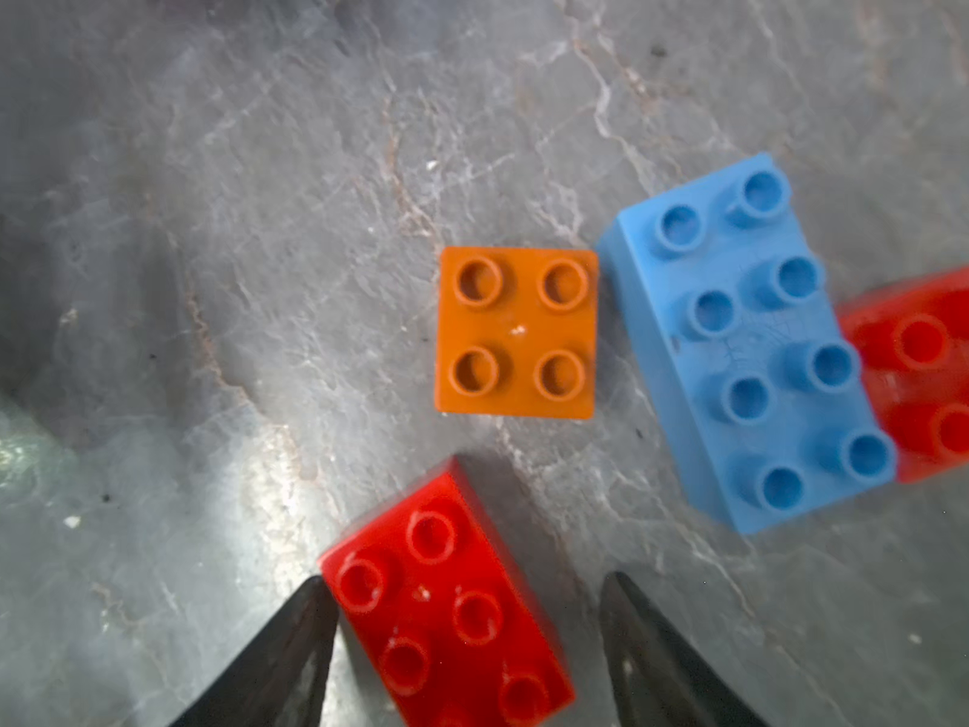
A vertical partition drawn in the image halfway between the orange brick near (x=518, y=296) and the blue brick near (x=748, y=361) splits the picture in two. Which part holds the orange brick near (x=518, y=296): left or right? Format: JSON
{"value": "left"}
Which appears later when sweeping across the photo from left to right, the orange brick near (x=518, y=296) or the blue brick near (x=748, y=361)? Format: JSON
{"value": "the blue brick"}
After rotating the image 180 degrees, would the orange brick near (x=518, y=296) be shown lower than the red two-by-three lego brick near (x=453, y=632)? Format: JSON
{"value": "yes"}
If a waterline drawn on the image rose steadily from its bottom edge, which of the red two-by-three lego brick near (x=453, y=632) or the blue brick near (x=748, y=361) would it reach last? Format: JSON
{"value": "the blue brick"}
